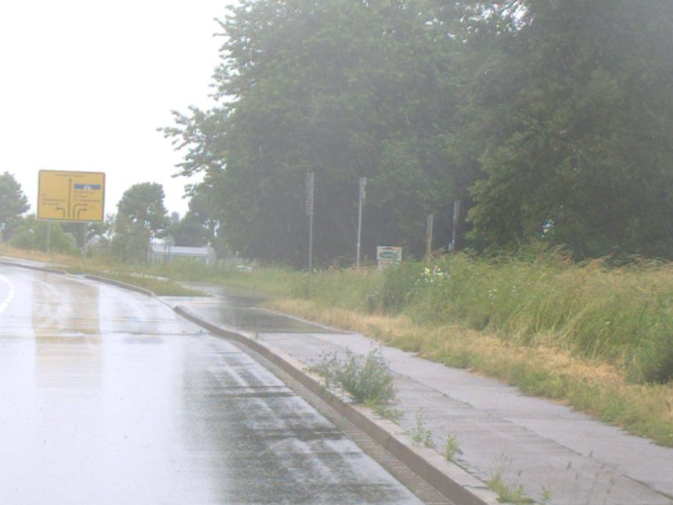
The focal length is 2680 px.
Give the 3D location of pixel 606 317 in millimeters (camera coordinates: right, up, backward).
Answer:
(2922, -701, -29344)

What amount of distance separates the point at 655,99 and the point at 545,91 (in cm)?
281

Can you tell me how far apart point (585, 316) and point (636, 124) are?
37970mm

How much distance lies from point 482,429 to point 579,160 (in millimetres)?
52597

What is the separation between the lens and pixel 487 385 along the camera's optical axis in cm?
2577

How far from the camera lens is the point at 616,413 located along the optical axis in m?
21.7

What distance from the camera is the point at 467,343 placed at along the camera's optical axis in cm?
3279

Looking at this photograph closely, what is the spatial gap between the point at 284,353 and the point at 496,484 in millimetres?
18516

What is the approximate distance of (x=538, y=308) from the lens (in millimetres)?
32873

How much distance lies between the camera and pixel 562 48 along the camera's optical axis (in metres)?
69.1

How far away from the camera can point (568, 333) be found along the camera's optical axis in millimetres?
29916

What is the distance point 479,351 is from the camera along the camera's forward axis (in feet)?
102

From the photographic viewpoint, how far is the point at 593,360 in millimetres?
26504

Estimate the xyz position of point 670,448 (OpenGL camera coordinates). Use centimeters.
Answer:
(227, -132, -1844)

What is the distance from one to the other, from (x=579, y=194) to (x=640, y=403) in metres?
48.5

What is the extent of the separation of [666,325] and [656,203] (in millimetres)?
49591

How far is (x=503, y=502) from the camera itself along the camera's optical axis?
565 inches

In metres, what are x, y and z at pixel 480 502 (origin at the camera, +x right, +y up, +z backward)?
(0.82, -1.41, -15.24)
